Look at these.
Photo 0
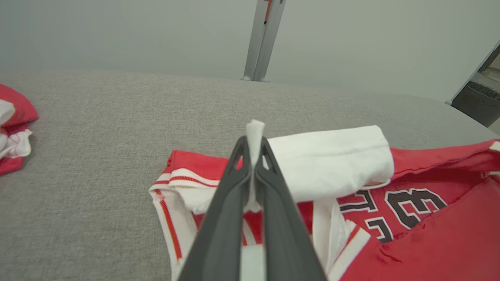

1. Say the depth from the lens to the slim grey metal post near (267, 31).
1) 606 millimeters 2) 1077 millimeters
1
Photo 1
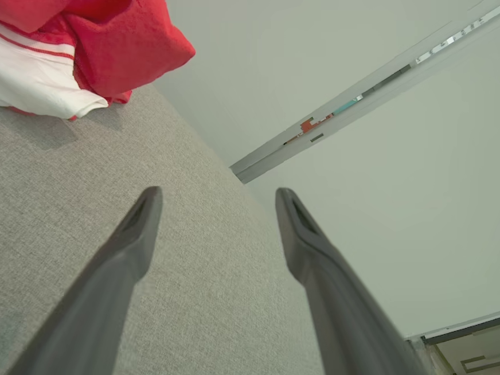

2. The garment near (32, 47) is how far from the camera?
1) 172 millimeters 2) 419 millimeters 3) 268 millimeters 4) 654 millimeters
1
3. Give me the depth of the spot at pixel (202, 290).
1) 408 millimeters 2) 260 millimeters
2
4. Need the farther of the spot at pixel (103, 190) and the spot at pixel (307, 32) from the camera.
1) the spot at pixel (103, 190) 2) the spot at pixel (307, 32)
2
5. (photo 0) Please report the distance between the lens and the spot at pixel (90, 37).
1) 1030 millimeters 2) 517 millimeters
2
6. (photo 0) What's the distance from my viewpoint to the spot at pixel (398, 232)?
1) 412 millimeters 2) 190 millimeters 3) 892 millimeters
2
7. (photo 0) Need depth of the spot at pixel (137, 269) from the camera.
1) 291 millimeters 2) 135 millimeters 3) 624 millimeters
2
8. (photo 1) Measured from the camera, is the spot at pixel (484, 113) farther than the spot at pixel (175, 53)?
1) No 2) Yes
2
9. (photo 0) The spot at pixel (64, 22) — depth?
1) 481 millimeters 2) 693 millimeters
1
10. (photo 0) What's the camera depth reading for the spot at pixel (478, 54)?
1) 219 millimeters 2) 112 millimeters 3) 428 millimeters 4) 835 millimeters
4
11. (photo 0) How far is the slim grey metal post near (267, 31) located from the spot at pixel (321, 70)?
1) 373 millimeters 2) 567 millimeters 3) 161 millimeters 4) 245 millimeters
4
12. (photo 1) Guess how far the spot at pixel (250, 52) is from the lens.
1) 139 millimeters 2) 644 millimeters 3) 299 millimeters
2
